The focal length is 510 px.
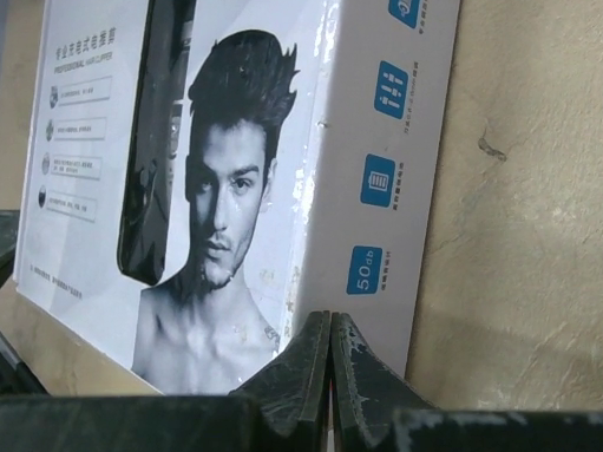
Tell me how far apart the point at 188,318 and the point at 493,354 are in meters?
0.108

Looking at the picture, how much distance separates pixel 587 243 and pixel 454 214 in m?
0.047

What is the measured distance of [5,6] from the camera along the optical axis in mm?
674

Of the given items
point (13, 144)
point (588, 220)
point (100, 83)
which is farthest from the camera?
point (13, 144)

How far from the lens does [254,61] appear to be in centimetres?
17.3

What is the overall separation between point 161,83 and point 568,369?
0.187 metres

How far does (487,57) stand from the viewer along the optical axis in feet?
0.581

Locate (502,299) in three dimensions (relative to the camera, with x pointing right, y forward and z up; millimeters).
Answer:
(68, 167, -25)

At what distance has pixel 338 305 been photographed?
16.0 cm

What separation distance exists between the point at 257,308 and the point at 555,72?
0.396ft

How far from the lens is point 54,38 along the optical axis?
319mm

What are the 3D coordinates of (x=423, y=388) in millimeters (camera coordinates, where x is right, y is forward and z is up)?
(46, 187, -61)

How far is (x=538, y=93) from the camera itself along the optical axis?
163mm

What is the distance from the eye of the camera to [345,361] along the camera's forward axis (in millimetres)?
99

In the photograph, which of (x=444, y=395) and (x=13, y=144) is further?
(x=13, y=144)

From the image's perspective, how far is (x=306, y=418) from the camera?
0.236ft

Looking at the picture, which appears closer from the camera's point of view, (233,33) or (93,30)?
(233,33)

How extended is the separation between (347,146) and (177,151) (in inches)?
3.08

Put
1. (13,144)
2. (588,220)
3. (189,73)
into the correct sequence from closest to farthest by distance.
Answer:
1. (588,220)
2. (189,73)
3. (13,144)

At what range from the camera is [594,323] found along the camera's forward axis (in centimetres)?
14.6

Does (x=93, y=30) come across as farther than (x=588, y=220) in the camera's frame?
Yes

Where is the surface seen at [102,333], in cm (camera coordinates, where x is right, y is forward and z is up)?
(-9.0, 23.7, -4.9)

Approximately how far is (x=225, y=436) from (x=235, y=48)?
0.550 feet
